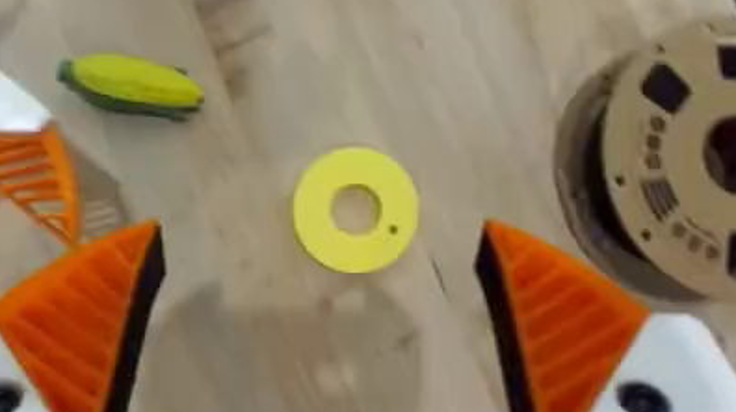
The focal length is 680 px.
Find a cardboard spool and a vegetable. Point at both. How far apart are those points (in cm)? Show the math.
Cardboard spool: at (725, 156), depth ≈ 48.2 cm
Vegetable: at (131, 82), depth ≈ 44.4 cm
Difference across the image ≈ 41.5 cm
Depth difference = 48.2 − 44.4 = 3.8 cm
Distance = √(difference across the image² + depth difference²) = √(41.5² + 3.8²) = 41.7 cm
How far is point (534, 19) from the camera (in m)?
0.525
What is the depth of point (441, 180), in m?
0.499
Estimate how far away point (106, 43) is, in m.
0.477
